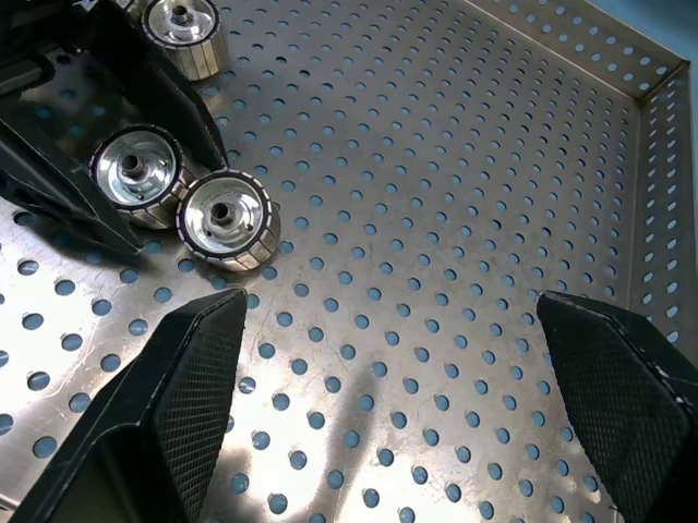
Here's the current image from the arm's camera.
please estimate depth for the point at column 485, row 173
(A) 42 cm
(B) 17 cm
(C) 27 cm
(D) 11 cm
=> C
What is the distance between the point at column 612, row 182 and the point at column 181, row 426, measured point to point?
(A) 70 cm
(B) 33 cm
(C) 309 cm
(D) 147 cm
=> B
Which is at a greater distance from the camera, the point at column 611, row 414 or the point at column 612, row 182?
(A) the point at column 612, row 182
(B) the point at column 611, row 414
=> A
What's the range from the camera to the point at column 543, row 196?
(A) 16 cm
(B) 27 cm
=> B
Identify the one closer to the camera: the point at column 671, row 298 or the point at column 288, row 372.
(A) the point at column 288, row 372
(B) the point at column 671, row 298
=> A
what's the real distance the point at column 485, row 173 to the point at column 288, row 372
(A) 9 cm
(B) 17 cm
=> B
